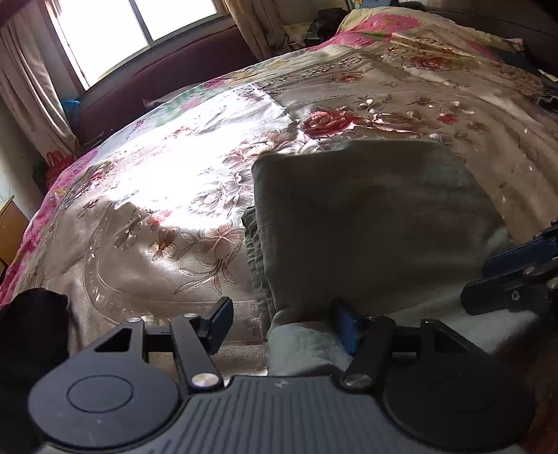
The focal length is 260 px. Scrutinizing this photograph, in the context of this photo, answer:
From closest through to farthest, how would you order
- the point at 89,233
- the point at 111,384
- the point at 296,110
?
the point at 111,384, the point at 89,233, the point at 296,110

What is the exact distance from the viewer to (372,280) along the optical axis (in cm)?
14.2

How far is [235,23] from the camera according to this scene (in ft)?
4.847

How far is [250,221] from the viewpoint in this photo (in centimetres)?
20.0

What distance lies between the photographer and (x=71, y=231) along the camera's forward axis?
1.146ft

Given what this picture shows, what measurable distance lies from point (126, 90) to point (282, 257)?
7.208ft

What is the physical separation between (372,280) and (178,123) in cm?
66.0

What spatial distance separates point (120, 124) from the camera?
63.62 inches

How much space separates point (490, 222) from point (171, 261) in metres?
0.269

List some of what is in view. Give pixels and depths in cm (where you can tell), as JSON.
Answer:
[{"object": "black garment", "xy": [31, 324]}, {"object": "window", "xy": [132, 31]}, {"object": "floral bedspread", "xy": [157, 195], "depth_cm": 33.3}, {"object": "grey-green pants", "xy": [366, 217], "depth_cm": 15.7}, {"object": "dark red headboard", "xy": [181, 77], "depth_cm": 161.6}]

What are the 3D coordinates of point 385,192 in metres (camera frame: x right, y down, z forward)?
(0.071, -0.033, 0.164)

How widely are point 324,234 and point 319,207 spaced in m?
0.017

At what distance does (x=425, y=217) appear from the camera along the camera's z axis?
0.501 ft

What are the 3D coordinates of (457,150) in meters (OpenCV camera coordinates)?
(0.200, -0.103, 0.231)

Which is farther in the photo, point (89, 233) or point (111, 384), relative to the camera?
point (89, 233)

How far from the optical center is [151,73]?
5.020 ft

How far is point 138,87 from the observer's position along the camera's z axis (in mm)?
1549

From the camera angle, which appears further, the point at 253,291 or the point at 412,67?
the point at 412,67
